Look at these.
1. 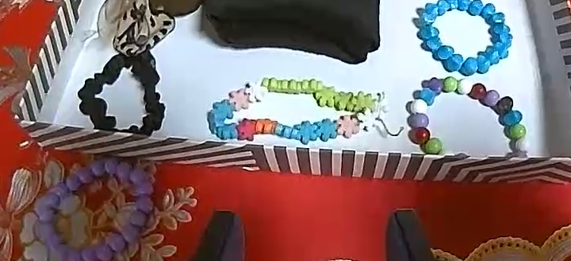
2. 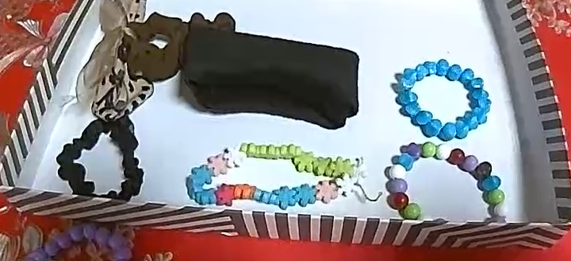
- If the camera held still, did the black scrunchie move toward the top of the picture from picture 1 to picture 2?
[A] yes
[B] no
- B
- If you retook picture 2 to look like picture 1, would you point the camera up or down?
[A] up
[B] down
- B
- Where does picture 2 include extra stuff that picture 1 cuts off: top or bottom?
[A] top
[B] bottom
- A
